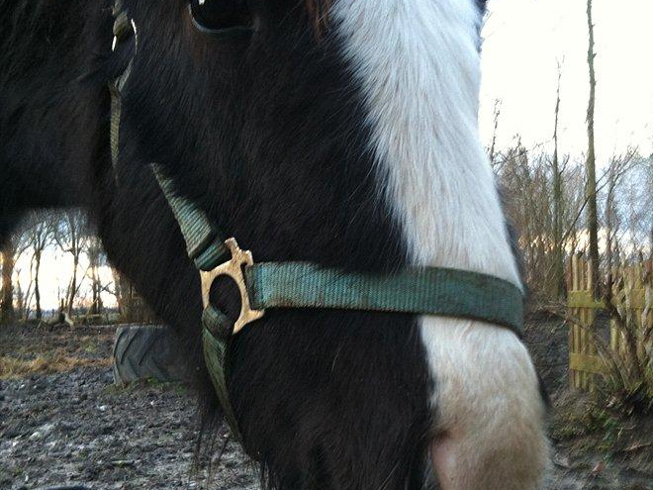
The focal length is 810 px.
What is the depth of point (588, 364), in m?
6.98
